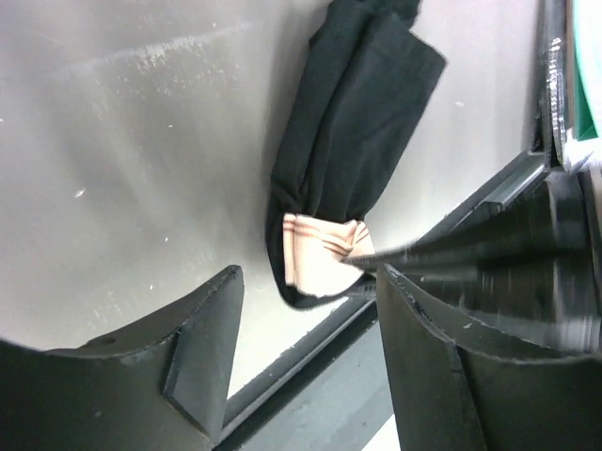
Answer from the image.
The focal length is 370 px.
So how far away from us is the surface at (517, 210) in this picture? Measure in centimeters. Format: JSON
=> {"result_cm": 13.8}
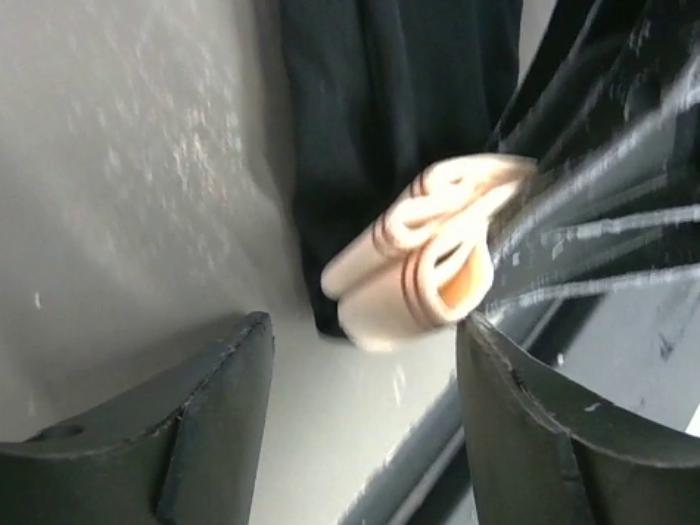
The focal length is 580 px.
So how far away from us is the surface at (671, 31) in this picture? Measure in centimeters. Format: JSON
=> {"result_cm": 11.2}
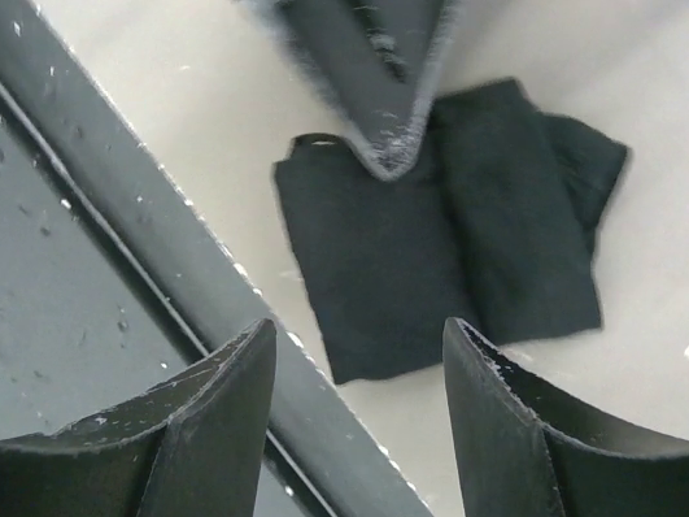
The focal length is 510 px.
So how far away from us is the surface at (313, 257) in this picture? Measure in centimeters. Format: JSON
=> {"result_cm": 18.1}
